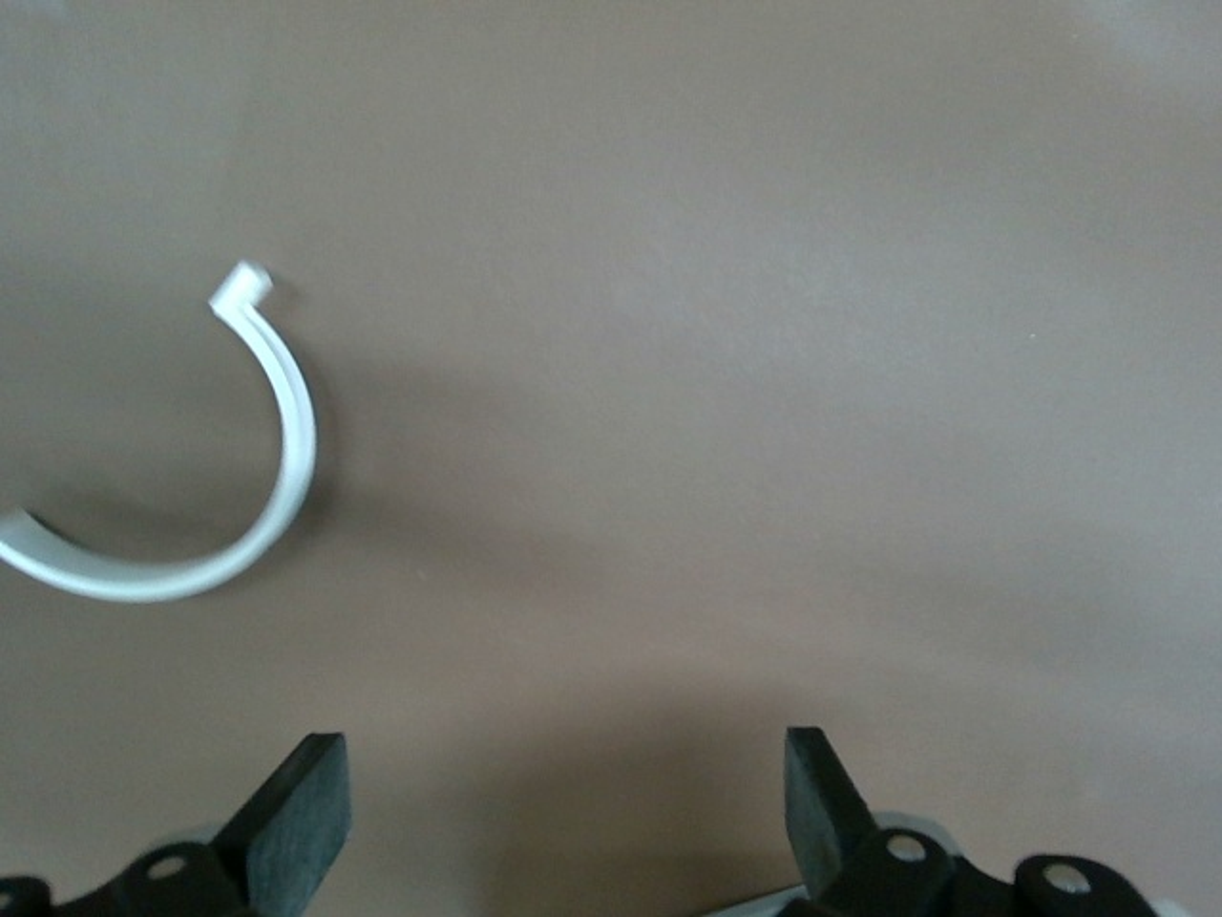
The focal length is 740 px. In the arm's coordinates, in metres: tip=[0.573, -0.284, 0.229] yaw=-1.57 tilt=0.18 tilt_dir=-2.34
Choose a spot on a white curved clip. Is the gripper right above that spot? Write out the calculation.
White curved clip: pixel (90, 574)
Where the gripper would land: (538, 491)
Offset right in the picture ≈ -0.219 m
Offset up in the picture ≈ -0.026 m
Picture right, in the arm's axes = (cos(yaw), sin(yaw)) = (cos(-1.57), sin(-1.57)) = (0.001, -1.000)
Picture up, in the arm's axes = (-sin(yaw), cos(yaw)) = (1.000, 0.001)
Move = offset right × picture right + offset up × picture up = -0.219 × (0.001, -1.000) + (-0.026) × (1.000, 0.001) = (-0.026, 0.219) m
Target = tip + move = (0.573, -0.284) + (-0.026, 0.219) = (0.547, -0.065) m
Length of the move = √((-0.026)² + 0.219²) = 0.221 m
Lined up (within 0.02 m)? 0.221 ≥ 0.02, so no
